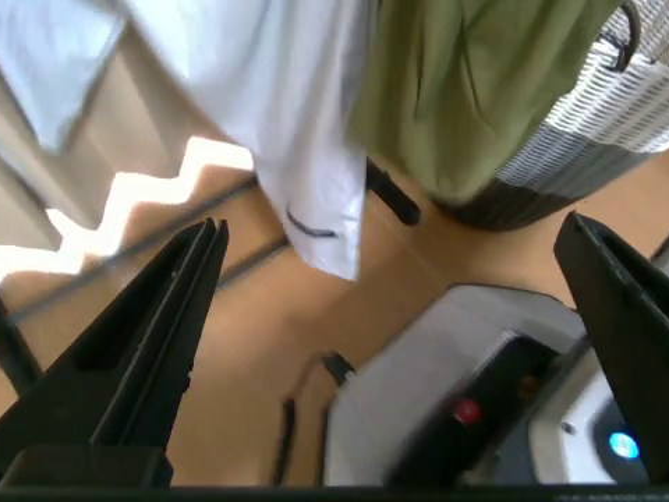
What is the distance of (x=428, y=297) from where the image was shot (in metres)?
0.904

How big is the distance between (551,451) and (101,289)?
80.5 cm

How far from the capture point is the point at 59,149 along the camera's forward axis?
27.22 inches

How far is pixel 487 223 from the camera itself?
957 millimetres

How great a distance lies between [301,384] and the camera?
81.0 centimetres

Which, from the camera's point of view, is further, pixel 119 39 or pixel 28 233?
pixel 28 233

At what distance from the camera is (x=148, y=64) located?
700 mm

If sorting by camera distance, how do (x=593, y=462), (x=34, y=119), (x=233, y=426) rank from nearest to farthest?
(x=593, y=462) → (x=34, y=119) → (x=233, y=426)

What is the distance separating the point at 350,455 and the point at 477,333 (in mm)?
229

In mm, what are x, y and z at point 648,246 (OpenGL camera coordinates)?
(715, 11, -989)

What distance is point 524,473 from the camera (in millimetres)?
340

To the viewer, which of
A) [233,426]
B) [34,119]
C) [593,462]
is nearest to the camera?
[593,462]

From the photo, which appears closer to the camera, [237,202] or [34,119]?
[34,119]

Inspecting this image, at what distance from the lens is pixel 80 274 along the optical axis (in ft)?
2.858

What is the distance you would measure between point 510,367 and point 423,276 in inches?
14.09

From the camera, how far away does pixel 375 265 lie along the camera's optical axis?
3.049 feet

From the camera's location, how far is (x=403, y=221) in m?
0.982

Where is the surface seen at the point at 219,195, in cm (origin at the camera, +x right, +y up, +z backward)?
(-24.4, 11.8, -97.4)

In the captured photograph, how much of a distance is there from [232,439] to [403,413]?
352 mm

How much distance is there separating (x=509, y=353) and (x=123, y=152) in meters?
0.724

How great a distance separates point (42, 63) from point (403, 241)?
67.3 cm

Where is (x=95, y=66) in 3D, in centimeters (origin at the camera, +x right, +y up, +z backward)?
(-32.4, 25.1, -62.4)

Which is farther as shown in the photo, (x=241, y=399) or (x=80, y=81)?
(x=241, y=399)
